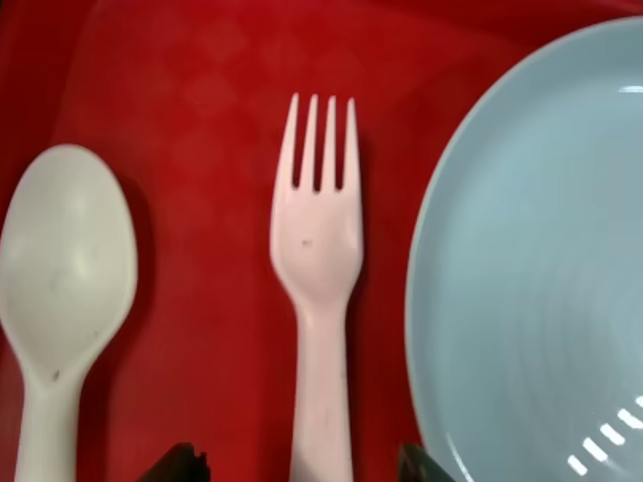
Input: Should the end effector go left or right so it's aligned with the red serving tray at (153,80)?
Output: Aligning the TCP with the red serving tray at (153,80) requires a shift to the left.
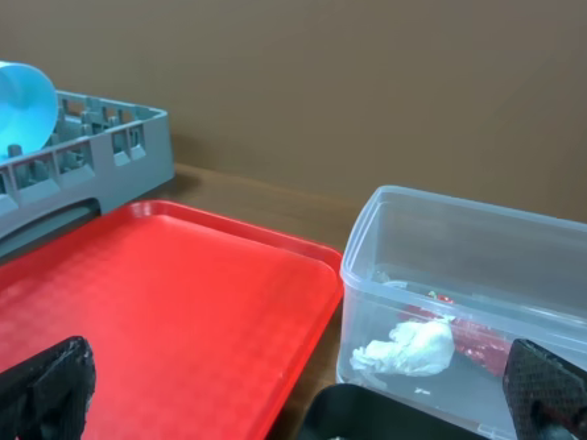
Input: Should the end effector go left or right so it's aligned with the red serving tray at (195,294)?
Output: Aligning the TCP with the red serving tray at (195,294) requires a shift to the left.
